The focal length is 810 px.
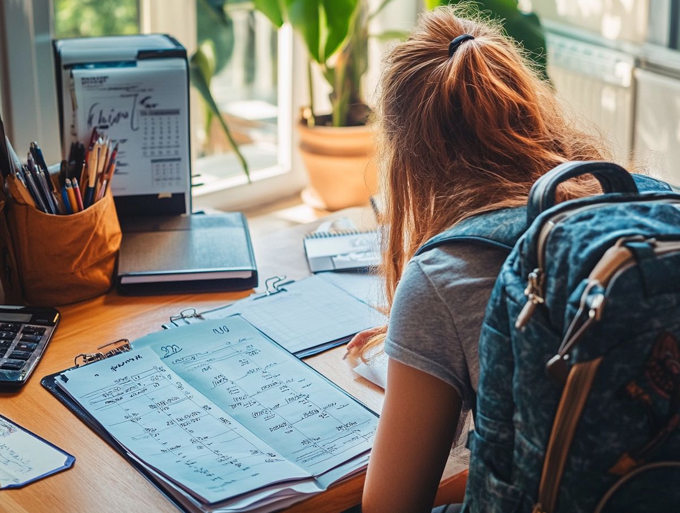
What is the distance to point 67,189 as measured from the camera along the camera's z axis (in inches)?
45.1

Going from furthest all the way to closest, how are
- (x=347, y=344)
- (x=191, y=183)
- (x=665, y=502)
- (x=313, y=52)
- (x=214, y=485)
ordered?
(x=313, y=52), (x=191, y=183), (x=347, y=344), (x=214, y=485), (x=665, y=502)

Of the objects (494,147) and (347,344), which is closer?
(494,147)

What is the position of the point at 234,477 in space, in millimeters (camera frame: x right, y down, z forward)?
(-106, 223, 819)

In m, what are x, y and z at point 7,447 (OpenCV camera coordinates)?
(-0.36, 0.20, 0.87)

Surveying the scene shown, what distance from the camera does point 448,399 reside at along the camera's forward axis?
2.71ft

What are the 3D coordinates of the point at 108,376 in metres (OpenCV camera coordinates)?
(-0.28, 0.15, 1.00)

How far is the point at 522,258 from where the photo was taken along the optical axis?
0.69 meters

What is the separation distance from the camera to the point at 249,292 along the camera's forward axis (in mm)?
1251

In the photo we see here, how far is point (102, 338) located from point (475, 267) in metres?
0.56

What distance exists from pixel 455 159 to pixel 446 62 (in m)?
0.11

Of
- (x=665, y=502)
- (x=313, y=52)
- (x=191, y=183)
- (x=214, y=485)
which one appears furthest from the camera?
(x=313, y=52)

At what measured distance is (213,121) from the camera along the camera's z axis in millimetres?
2206

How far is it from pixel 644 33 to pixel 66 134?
164 centimetres

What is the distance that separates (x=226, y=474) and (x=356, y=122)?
1290mm

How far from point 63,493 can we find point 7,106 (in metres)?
0.76

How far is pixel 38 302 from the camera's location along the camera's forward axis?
1.18 m

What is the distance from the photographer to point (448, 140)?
2.95ft

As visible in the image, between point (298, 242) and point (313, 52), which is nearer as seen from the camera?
point (298, 242)

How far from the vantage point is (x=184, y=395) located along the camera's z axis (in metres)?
0.96

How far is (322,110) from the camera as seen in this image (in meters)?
2.19

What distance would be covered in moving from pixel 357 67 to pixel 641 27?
0.85 meters

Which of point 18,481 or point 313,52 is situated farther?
point 313,52
